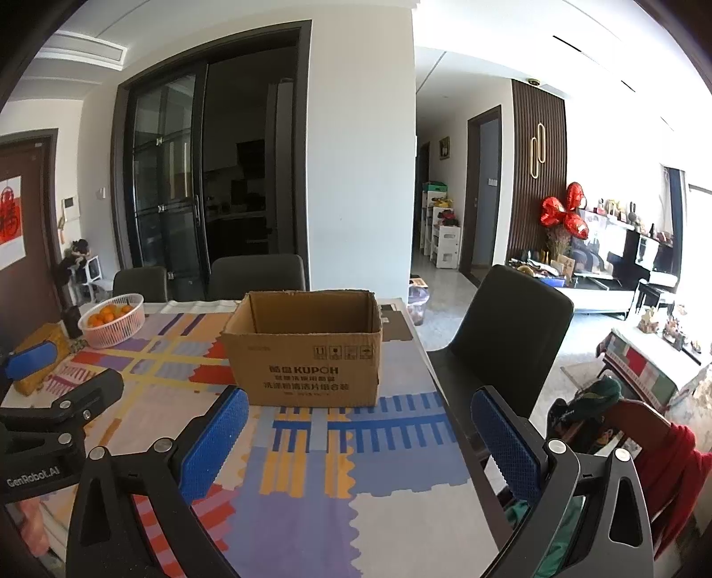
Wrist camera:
Prompt: Give me the direct distance from the spot at pixel (188, 162) to the spot at pixel (588, 345). Measure in feet. Tell me briefly.
Response: 11.4 ft

Prompt: Of the two, the spot at pixel (492, 206) and the spot at pixel (270, 441), which one is farther back? Tell me briefly.
Response: the spot at pixel (492, 206)

Prompt: Please determine how far apart the spot at pixel (268, 173) and the spot at pixel (318, 75) are. Measure in feet. Answer in a sentence.
Response: That's roughly 2.4 ft.

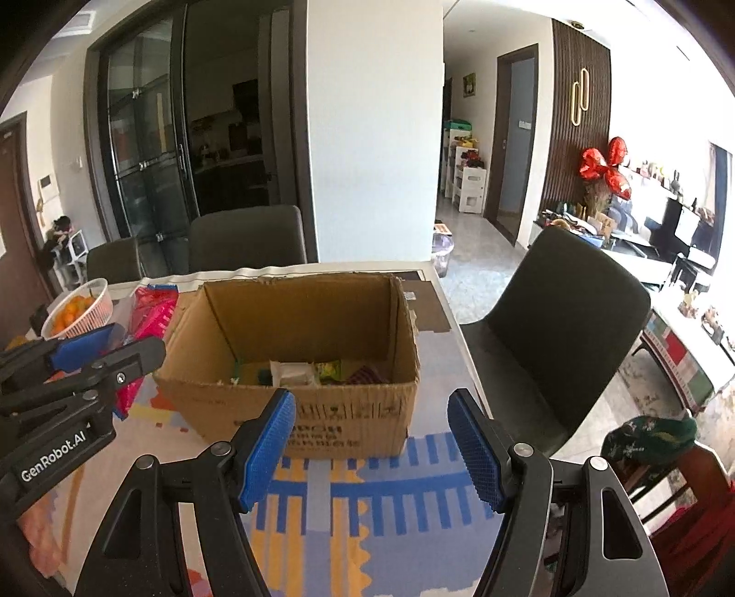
Prompt: Give me the direct distance from the spot at pixel (281, 246) to the spot at pixel (142, 227). Measure in feet. Tell me briefly.
Response: 5.0 ft

Prompt: Of the two, the spot at pixel (525, 266) and the spot at pixel (265, 378), which one is farther back? Tell me briefly.
Response: the spot at pixel (525, 266)

Prompt: Please determine how far apart the spot at pixel (265, 378) and the spot at pixel (149, 425) are. Measure in feet. Answer in a sentence.
Response: That's roughly 0.7 ft.

